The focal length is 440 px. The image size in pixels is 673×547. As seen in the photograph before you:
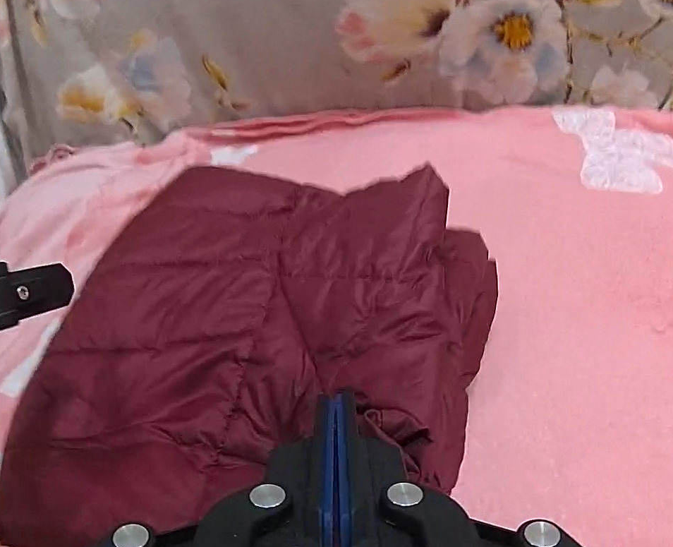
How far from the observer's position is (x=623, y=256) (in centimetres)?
32.6

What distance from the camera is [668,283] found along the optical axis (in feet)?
0.932

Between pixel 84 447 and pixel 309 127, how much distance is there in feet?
2.099

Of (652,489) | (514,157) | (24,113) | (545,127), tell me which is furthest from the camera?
(24,113)

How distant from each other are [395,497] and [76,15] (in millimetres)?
873

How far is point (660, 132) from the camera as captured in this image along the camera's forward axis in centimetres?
54.2

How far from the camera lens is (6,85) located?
1.987ft

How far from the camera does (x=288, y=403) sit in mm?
170

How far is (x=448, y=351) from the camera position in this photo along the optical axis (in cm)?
17.5

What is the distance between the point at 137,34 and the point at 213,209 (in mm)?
575

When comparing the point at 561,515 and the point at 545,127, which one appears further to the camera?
the point at 545,127

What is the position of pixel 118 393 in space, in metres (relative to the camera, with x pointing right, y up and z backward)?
(-0.105, -0.056, -0.187)

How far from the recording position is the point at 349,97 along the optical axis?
2.231ft

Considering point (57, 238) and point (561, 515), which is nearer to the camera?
point (561, 515)

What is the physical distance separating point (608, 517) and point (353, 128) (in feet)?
2.129

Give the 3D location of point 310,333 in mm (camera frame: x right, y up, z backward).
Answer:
(-11, -26, -190)

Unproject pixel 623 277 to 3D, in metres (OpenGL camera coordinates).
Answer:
(0.235, 0.000, -0.304)

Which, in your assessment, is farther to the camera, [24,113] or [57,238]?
[24,113]

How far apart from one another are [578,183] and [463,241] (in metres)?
0.295

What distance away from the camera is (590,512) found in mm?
165

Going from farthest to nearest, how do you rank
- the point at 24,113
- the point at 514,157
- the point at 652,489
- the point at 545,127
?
the point at 24,113
the point at 545,127
the point at 514,157
the point at 652,489

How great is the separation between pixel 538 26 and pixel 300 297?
2.030ft

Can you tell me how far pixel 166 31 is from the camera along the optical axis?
2.023 feet
